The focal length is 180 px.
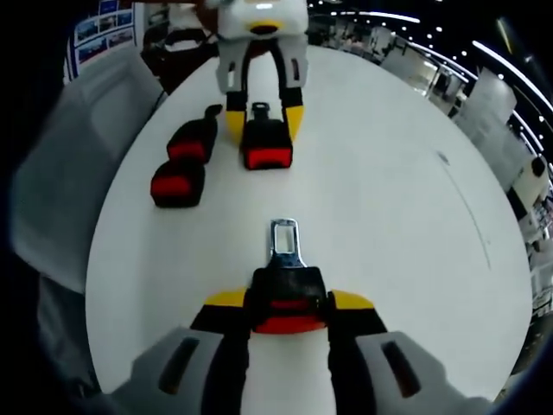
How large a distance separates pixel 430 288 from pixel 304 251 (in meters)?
0.149

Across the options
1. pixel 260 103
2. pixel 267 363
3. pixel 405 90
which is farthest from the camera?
pixel 405 90

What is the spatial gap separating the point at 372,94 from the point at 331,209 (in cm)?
46.4

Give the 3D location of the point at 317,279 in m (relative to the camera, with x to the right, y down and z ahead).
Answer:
(0.023, 0.044, 0.113)

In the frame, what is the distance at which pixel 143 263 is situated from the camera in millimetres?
126

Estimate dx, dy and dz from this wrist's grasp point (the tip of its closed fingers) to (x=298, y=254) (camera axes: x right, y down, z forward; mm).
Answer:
(9, -29, 12)

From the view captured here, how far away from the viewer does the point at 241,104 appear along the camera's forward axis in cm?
16.3

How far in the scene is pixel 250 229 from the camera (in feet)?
0.509

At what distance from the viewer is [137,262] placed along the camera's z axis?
4.92 inches

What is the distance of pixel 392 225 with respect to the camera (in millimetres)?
170

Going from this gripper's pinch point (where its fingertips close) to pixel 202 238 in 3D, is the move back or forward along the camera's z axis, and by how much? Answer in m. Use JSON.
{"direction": "forward", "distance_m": 0.021}

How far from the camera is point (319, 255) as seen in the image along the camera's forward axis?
14.8 centimetres

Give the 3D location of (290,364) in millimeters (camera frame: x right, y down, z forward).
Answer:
(6, 111, 100)

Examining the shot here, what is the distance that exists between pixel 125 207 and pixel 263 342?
198 millimetres

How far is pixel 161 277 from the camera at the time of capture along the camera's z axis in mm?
123

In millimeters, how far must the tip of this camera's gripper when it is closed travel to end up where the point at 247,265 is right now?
39

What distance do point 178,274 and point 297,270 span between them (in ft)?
0.317

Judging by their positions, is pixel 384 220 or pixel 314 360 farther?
pixel 384 220

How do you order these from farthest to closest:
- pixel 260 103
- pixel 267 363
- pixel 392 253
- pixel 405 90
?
pixel 405 90 > pixel 260 103 > pixel 392 253 > pixel 267 363

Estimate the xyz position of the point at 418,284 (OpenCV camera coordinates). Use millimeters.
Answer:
(138, 73, 137)

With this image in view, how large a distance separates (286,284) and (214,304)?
47 mm

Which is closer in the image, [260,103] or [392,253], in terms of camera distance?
[392,253]

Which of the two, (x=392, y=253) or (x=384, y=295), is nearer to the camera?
(x=384, y=295)

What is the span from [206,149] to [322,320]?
0.184 m

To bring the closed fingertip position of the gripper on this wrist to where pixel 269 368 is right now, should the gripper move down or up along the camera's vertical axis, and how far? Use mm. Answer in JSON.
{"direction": "down", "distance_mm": 52}

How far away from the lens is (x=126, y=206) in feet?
0.503

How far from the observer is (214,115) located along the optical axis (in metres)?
0.246
